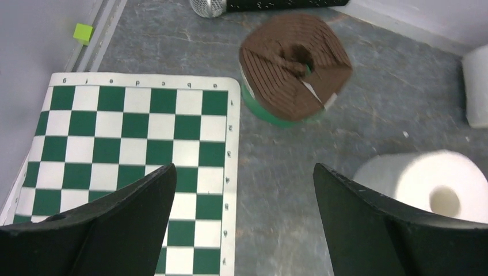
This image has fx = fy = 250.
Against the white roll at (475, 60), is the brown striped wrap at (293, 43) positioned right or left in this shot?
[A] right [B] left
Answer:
B
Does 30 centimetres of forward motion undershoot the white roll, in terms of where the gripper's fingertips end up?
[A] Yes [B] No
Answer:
B
